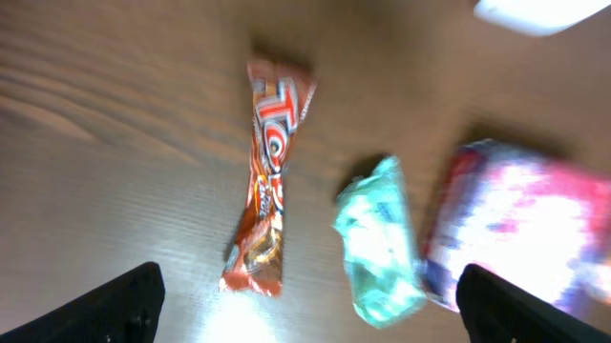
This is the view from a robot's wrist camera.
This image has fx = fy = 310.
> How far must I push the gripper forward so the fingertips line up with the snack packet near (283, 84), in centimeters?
approx. 14 cm
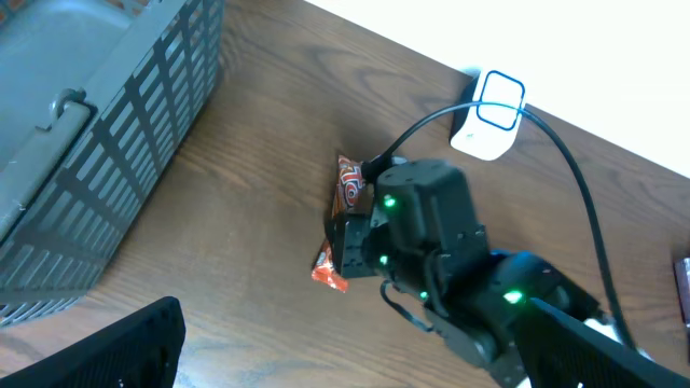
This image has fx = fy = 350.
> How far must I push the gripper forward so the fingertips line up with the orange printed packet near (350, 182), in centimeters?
approx. 36 cm
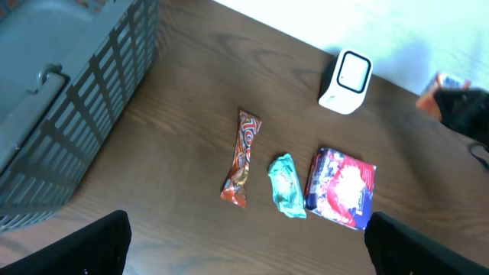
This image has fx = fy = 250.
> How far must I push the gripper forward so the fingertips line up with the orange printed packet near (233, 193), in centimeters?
approx. 28 cm
